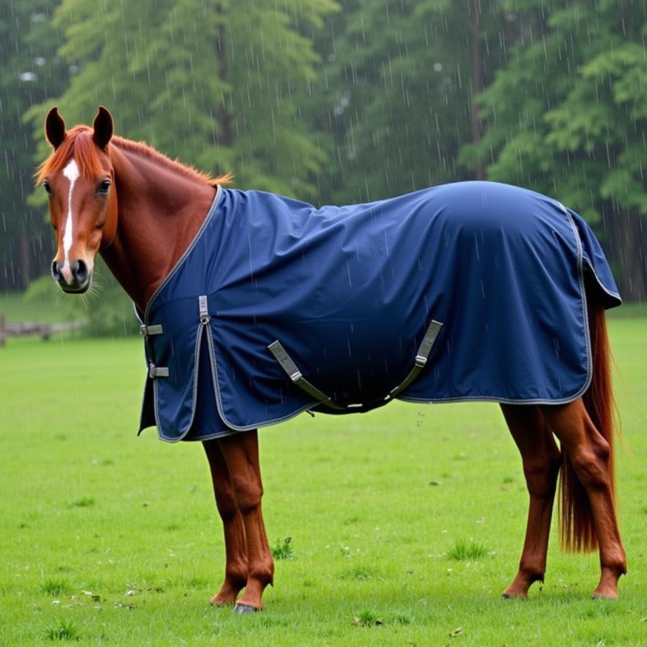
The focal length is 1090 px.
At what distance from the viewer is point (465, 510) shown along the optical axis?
9.16 meters

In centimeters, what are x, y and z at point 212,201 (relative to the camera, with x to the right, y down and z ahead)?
(-66, -72, 643)

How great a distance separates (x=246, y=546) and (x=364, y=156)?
47842 mm

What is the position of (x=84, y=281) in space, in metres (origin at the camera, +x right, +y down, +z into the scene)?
(-1.23, -0.22, 5.59)

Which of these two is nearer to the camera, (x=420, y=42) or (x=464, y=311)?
(x=464, y=311)

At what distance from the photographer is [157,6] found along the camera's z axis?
44812 mm

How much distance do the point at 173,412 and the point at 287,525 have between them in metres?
3.10

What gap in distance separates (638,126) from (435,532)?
122 ft

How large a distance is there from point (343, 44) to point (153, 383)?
4995cm

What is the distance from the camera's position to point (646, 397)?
52.2 ft

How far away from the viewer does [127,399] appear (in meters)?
19.5

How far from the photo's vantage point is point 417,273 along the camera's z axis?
6156 millimetres

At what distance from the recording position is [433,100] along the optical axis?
5159cm

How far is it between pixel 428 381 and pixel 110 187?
2079 millimetres

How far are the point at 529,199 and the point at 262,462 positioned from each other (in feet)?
22.8

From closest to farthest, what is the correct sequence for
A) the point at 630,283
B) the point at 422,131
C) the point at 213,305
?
1. the point at 213,305
2. the point at 630,283
3. the point at 422,131

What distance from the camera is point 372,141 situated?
5250cm

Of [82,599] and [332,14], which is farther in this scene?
[332,14]

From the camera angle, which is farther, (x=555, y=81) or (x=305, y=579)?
(x=555, y=81)

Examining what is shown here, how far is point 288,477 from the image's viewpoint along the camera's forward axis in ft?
36.9

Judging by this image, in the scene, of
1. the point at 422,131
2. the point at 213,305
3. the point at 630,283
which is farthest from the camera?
the point at 422,131

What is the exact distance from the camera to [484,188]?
6254 millimetres

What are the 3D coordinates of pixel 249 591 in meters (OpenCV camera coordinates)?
(-0.41, 1.50, 6.10)
